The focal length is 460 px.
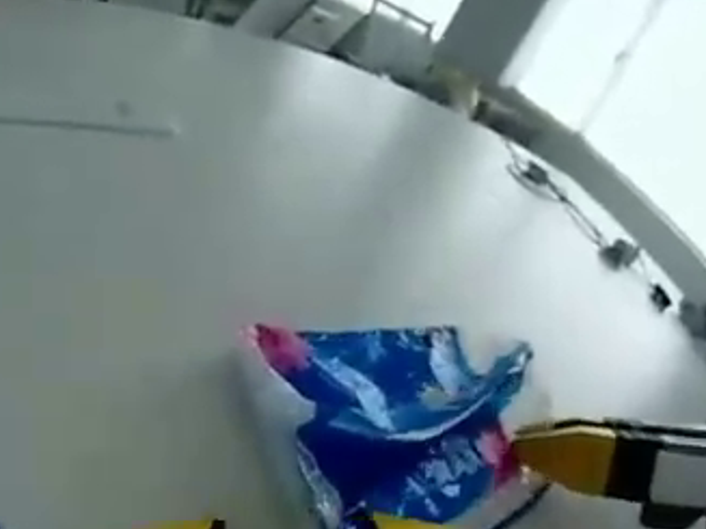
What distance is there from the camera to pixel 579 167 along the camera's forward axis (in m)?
2.063

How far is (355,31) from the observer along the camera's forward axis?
215.8cm

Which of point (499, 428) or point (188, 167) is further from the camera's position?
point (188, 167)

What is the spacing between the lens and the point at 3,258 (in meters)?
0.148

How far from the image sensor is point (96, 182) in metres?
0.217

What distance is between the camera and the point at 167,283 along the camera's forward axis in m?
0.184

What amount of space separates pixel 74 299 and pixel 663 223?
2.220 meters

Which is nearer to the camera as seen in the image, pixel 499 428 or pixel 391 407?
pixel 391 407

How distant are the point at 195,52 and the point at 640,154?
2.141 metres

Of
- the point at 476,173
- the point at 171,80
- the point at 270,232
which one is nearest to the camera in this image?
the point at 270,232

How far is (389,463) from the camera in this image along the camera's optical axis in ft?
0.472

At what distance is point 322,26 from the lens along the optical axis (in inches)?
110.85

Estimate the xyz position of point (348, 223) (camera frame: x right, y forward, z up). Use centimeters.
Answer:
(-0.3, 31.2, 2.8)

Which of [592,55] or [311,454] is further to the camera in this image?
[592,55]

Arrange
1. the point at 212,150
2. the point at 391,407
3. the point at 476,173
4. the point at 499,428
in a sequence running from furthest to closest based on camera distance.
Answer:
the point at 476,173 → the point at 212,150 → the point at 499,428 → the point at 391,407

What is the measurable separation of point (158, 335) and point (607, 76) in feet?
8.376

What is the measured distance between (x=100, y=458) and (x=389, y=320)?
16.5cm

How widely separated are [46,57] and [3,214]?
280 mm

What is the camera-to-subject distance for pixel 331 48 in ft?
7.883

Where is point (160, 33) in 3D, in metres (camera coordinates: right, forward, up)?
(-0.258, 0.560, 0.344)

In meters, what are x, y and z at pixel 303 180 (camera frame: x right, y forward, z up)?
(-0.035, 0.334, 0.062)

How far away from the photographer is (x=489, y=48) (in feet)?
8.185

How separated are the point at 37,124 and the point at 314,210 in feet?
0.644
